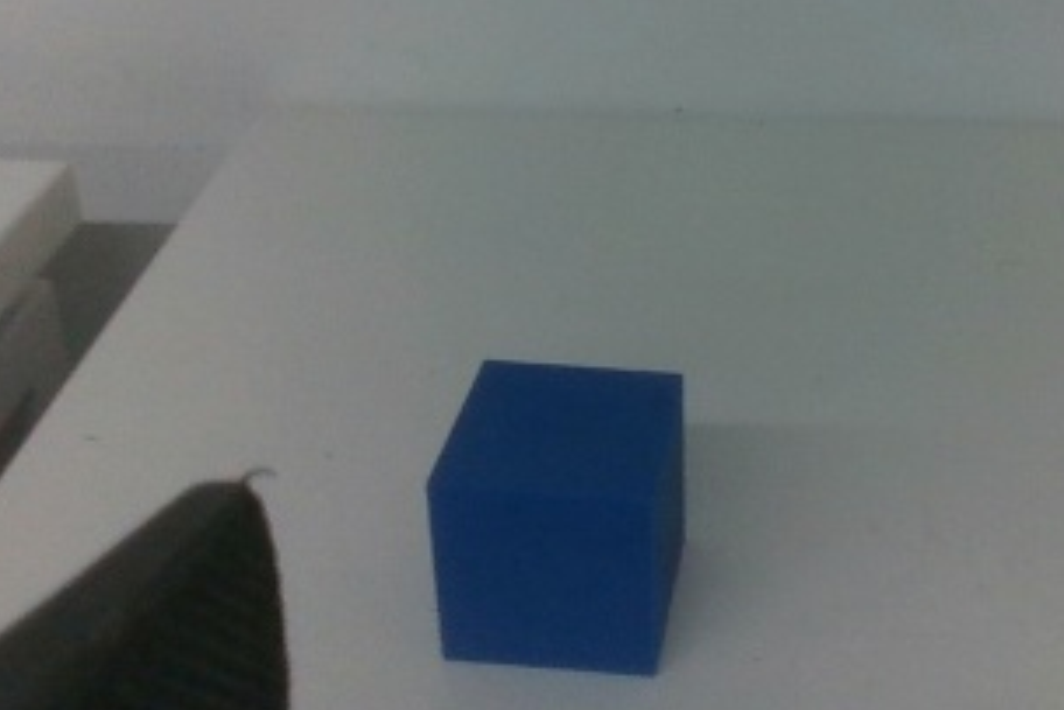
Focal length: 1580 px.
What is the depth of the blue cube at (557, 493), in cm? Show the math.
Real size ≈ 6.9 cm
Edges: (545, 665), (566, 365)
Size in pixels = √((566 - 545)² + (665 - 365)²) = 301 px
Depth = focal length · real size / size in pixels = 1580 · 6.9 / 301 = 36.2 cm
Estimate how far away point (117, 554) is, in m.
0.10
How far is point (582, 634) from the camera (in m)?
0.36
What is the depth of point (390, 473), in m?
0.43
